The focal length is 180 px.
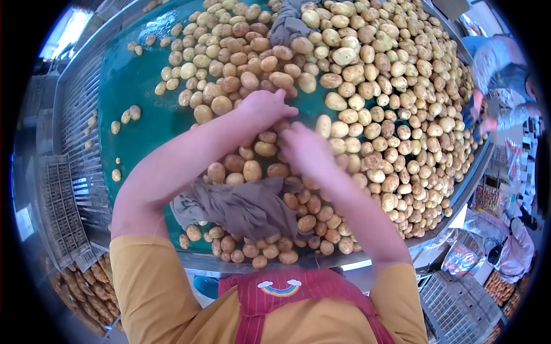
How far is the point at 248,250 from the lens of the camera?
17.31 inches

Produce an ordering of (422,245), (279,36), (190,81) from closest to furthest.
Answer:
(279,36), (190,81), (422,245)

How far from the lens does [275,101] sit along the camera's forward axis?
1.044 ft

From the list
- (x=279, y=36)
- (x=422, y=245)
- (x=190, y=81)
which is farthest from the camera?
(x=422, y=245)

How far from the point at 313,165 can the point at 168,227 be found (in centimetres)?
49.7

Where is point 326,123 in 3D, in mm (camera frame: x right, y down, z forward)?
(102, -116, 375)

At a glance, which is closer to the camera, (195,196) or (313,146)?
(313,146)

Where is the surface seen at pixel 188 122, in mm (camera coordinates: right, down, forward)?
(-242, -138, 398)

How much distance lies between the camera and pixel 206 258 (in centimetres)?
46.9

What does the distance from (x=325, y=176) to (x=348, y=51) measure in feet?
0.90

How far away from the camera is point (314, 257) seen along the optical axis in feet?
1.53

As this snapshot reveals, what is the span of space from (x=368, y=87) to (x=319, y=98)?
0.410ft

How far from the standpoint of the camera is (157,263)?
142 mm

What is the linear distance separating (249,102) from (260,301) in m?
0.31

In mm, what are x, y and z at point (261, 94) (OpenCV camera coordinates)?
(-37, -150, 302)

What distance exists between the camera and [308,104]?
1.297 ft

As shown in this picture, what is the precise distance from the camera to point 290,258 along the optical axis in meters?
0.43

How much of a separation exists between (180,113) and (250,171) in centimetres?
25.3

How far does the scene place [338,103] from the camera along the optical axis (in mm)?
372

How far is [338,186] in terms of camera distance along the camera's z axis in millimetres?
290

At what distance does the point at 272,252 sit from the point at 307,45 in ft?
1.71

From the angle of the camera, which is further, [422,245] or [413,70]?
[422,245]
